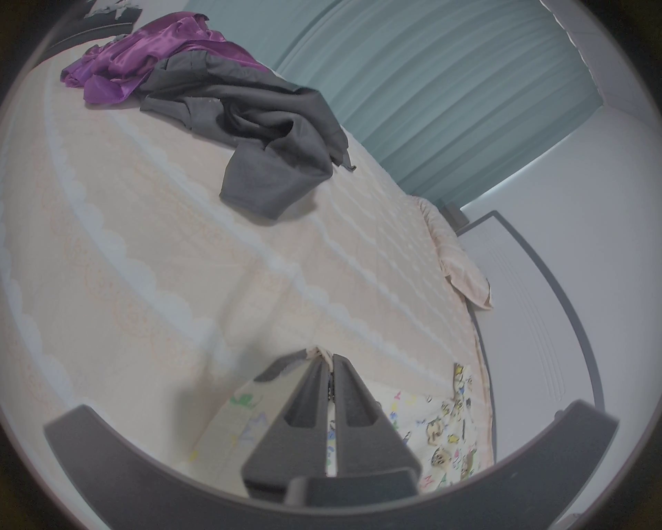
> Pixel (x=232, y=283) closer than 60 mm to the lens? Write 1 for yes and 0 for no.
0
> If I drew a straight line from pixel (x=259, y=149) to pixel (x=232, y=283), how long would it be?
About 125 mm
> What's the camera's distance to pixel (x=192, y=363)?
About 73 mm
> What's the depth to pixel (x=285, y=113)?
About 155 mm
